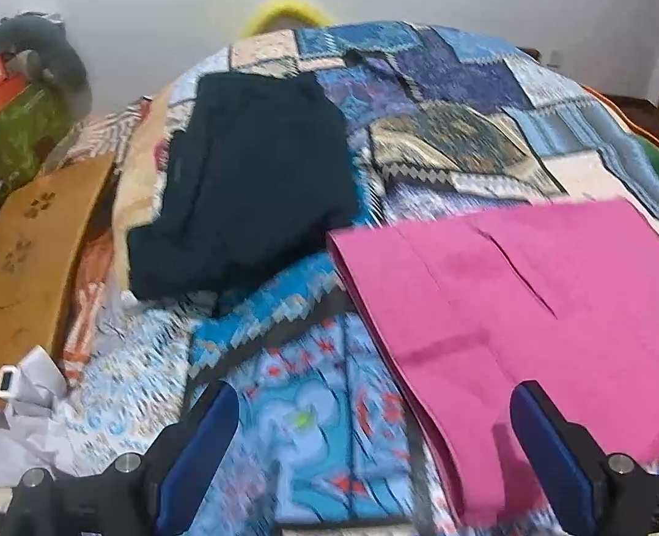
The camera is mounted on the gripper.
The direct distance between the folded dark navy garment located at (244, 177) and the spot at pixel (560, 530) works out to 40 cm.
Between the spot at pixel (527, 140) and the folded dark navy garment located at (244, 177), the one closer to the camera is the folded dark navy garment located at (244, 177).
Comparing the patchwork bedspread located at (311, 440) and the spot at pixel (576, 301), the smaller distance from the camera belongs to the patchwork bedspread located at (311, 440).
The spot at pixel (500, 396) sits 14 cm from the camera.
Between the spot at pixel (268, 396) and the spot at pixel (150, 197), the one that comes first in depth is the spot at pixel (268, 396).
The spot at pixel (560, 530) is at a depth of 10 cm.
In the real scene, the spot at pixel (576, 301) and the patchwork bedspread located at (311, 440) are separated by 18 cm, point to point.
